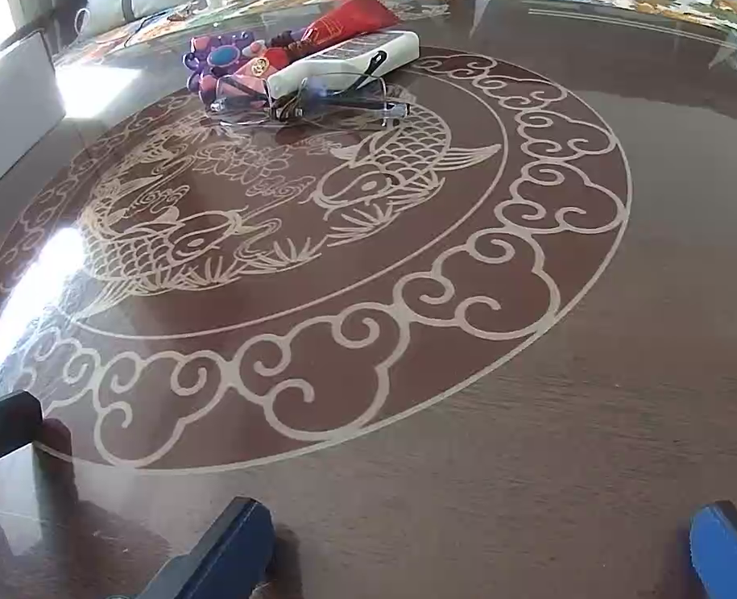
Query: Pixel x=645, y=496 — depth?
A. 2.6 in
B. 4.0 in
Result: B.
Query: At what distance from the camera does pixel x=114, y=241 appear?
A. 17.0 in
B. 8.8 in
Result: B.
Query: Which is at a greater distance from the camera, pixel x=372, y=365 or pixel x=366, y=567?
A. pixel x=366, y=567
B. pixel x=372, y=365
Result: B.
